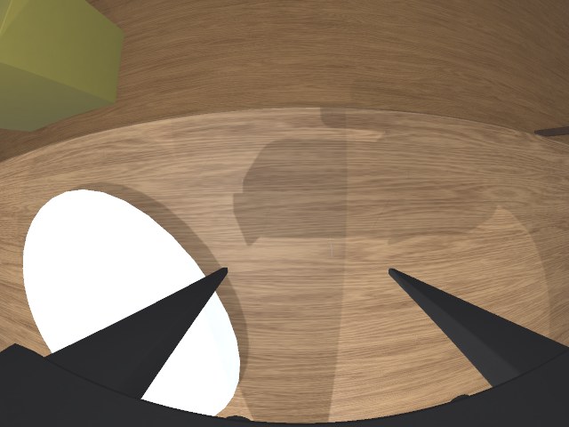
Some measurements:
<question>I want to know how far the plate at pixel (117,277) is from the camera.
Options: 291mm | 187mm</question>
<answer>187mm</answer>
<question>which one is more distant the spot at (44,243) or the spot at (372,68)
Options: the spot at (44,243) | the spot at (372,68)</question>
<answer>the spot at (372,68)</answer>
<question>Depth reading at the spot at (524,315)?
Options: 317mm | 197mm</question>
<answer>197mm</answer>
<question>Tell me how far into the scene the spot at (342,225) sits, measured from the camera.
Options: 183mm | 343mm</question>
<answer>183mm</answer>
